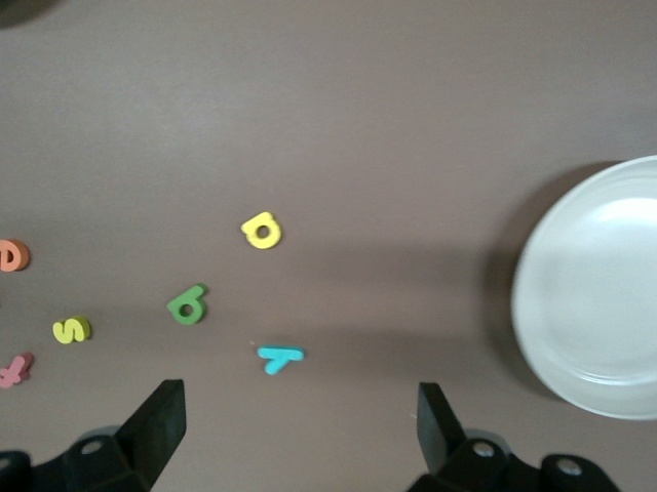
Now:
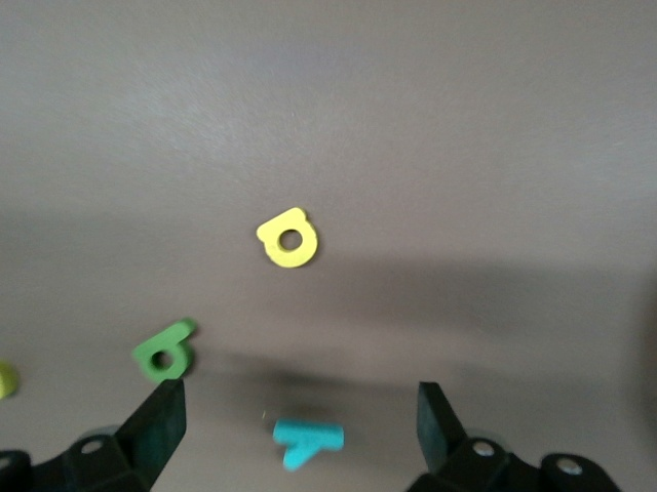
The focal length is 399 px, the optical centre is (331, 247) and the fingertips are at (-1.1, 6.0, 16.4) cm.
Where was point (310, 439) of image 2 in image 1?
[282, 355]
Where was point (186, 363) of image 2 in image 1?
[201, 311]
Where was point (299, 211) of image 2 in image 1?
[268, 214]
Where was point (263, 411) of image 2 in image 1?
[251, 339]
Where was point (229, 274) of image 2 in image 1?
[225, 254]
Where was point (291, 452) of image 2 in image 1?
[269, 363]
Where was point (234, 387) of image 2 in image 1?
[233, 325]
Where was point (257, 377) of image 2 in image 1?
[247, 319]
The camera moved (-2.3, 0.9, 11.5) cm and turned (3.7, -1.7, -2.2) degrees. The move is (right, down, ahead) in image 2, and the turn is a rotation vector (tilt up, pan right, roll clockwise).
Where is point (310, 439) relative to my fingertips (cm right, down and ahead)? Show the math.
Match in image 1: (282, 355)
Lens distortion: small
Corrected for the turn = (282, 355) rotated by (-3.7, 1.7, 2.2) degrees = (288, 381)
Disparity in y = 381 − 439 = -58 px
Pixels from centre = 381 − 247 = 134 px
Depth = (focal length × move down − pixels from centre × move ahead) ÷ disparity = (399 × 0.9 − 134 × 11.5) ÷ (-58) = (359.1 − 1541) ÷ (-58) = -1181.9 ÷ (-58) = 20.4 cm
Right of the camera = (x − centre x) × depth ÷ focal length = (310 − 331) × 20.4 ÷ 399 = -1.1 cm
Down from the camera = (y − centre y) × depth ÷ focal length = (439 − 247) × 20.4 ÷ 399 = 9.8 cm
Offset = (right, down, depth) − fingertips = (-1.1, 9.8, 20.4) − (-1.1, 6.0, 16.4) = (0.0, 3.8, 4.0) cm
Is that point where the fingertips would close? no
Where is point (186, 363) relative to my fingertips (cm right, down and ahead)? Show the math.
Match in image 1: (201, 311)
Lens distortion: small
Corrected for the turn = (201, 311) rotated by (-3.7, 1.7, 2.2) degrees = (210, 332)
Disparity in y = 332 − 363 = -31 px
Pixels from centre = 332 − 247 = 85 px
Depth = (focal length × move down − pixels from centre × move ahead) ÷ disparity = (399 × 0.9 − 85 × 11.5) ÷ (-31) = (359.1 − 977.5) ÷ (-31) = -618.4 ÷ (-31) = 19.9 cm
Right of the camera = (x − centre x) × depth ÷ focal length = (186 − 331) × 19.9 ÷ 399 = -7.2 cm
Down from the camera = (y − centre y) × depth ÷ focal length = (363 − 247) × 19.9 ÷ 399 = 5.8 cm
Offset = (right, down, depth) − fingertips = (-7.2, 5.8, 19.9) − (-1.1, 6.0, 16.4) = (-6.1, -0.2, 3.5) cm
Is that point where the fingertips would close? no
